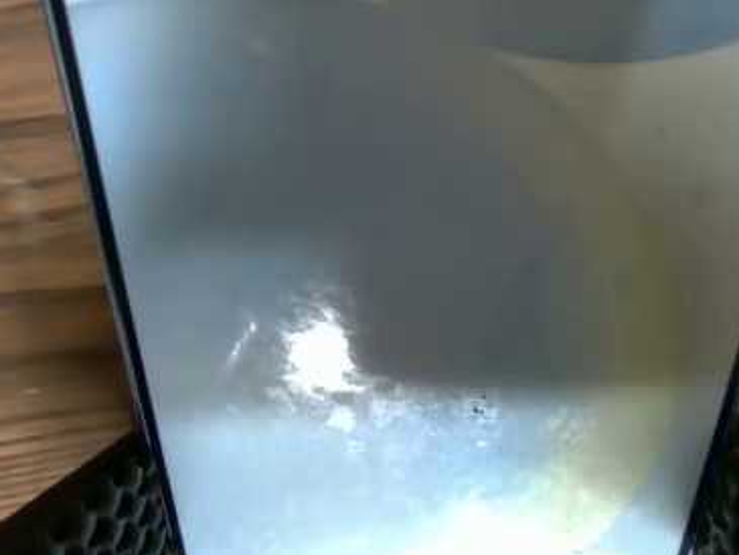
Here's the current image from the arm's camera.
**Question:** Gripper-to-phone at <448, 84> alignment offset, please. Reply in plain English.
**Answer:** 5 millimeters to the right and 57 millimeters up to line up with the phone at <448, 84>.

